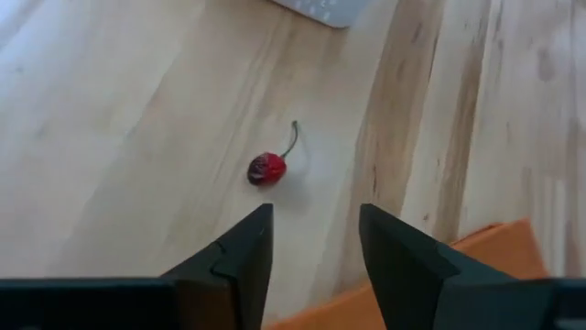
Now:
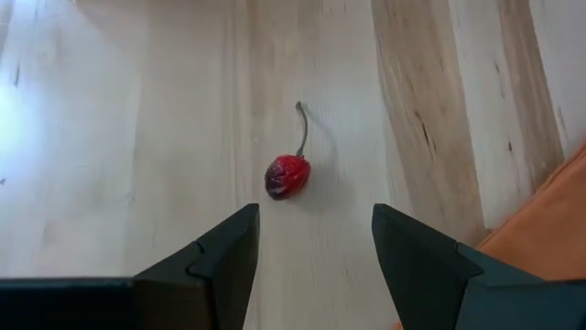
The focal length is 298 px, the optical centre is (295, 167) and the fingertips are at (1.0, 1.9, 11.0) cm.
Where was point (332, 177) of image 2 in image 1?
[299, 185]
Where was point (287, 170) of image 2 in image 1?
[270, 164]
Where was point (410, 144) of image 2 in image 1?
[362, 186]
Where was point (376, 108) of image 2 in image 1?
[348, 150]
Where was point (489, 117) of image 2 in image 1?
[420, 192]
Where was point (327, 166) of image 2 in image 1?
[298, 175]
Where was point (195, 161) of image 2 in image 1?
[198, 128]
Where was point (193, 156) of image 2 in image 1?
[198, 123]
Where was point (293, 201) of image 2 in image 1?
[264, 190]
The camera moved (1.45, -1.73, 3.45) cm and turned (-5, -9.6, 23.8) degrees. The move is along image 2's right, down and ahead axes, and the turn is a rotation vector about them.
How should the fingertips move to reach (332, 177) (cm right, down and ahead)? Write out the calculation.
In image 1: (299, 185)
Lens distortion: small
Without the rotation = (299, 185) rotated by (5, 9.6, -23.8) degrees = (350, 146)
Disparity in y = 146 − 177 = -31 px
Pixels from centre = 146 − 167 = -21 px
Depth = (focal length × move down − pixels from centre × move ahead) / disparity = (298 × (-1.73) − (-21) × 3.45) / (-31) = (-515.54 − (-72.45)) / (-31) = -443.09 / (-31) = 14.3 cm
Right of the camera = (x − centre x) × depth / focal length = (332 − 295) × 14.3 / 298 = 1.8 cm
Down from the camera = (y − centre y) × depth / focal length = (177 − 167) × 14.3 / 298 = 0.5 cm
Offset = (right, down, depth) − fingertips = (1.8, 0.5, 14.3) − (1.0, 1.9, 11.0) = (0.8, -1.4, 3.3) cm
If I closed now, would that point be between the fingertips? no
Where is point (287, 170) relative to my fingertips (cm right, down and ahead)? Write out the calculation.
In image 1: (270, 164)
Lens distortion: small
Without the rotation = (270, 164) rotated by (5, 9.6, -23.8) degrees = (314, 139)
Disparity in y = 139 − 170 = -31 px
Pixels from centre = 139 − 167 = -28 px
Depth = (focal length × move down − pixels from centre × move ahead) / disparity = (298 × (-1.73) − (-28) × 3.45) / (-31) = (-515.54 − (-96.6)) / (-31) = -418.94 / (-31) = 13.5 cm
Right of the camera = (x − centre x) × depth / focal length = (287 − 295) × 13.5 / 298 = -0.4 cm
Down from the camera = (y − centre y) × depth / focal length = (170 − 167) × 13.5 / 298 = 0.1 cm
Offset = (right, down, depth) − fingertips = (-0.4, 0.1, 13.5) − (1.0, 1.9, 11.0) = (-1.4, -1.8, 2.5) cm
If I closed now, would that point be between the fingertips? no
